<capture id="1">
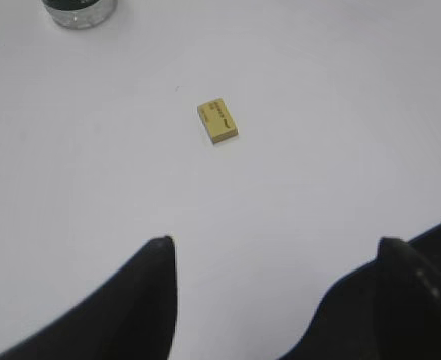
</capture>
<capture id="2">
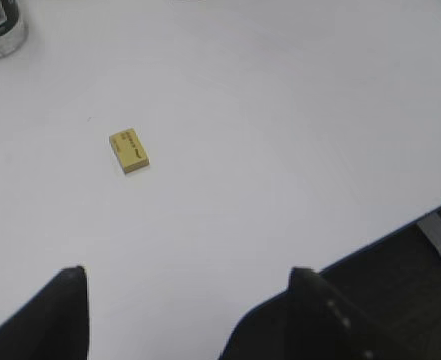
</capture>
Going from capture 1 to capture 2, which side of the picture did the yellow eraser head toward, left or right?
left
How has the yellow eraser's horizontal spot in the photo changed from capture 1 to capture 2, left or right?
left
